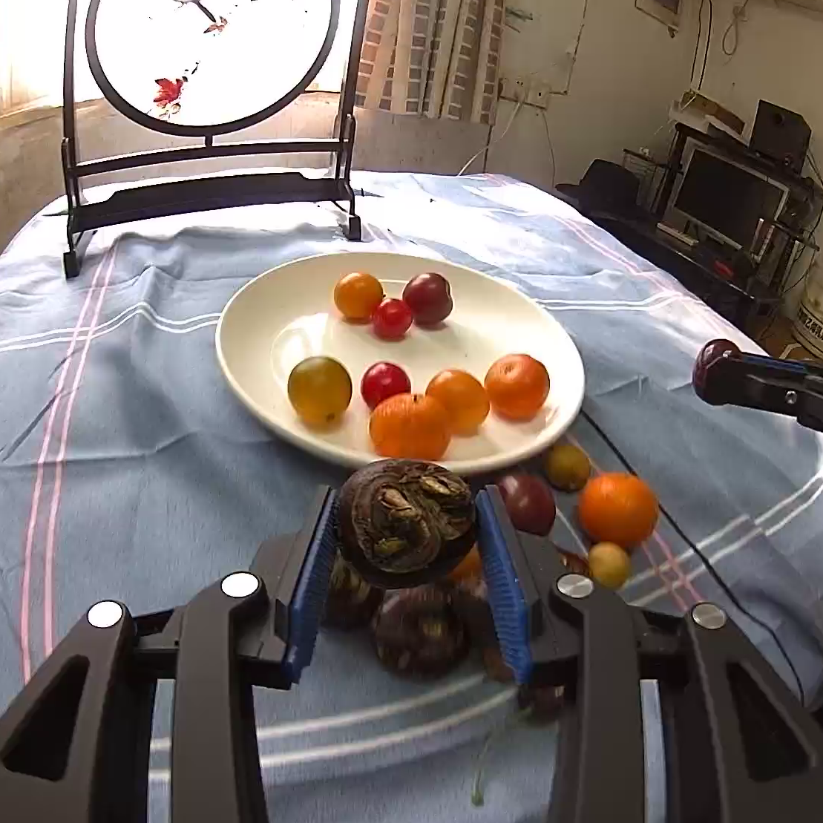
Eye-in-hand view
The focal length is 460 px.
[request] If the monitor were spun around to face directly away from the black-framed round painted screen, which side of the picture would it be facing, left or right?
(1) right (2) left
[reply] 1
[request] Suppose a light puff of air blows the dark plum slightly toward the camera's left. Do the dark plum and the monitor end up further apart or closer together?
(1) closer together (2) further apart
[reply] 2
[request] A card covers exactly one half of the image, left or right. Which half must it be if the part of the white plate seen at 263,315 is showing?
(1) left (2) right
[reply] 2
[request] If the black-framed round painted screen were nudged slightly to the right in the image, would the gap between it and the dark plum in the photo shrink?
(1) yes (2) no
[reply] 1
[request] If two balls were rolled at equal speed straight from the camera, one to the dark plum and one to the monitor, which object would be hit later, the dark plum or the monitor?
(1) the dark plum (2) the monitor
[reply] 2
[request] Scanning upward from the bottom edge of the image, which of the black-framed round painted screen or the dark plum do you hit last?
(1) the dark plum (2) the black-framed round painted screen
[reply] 2
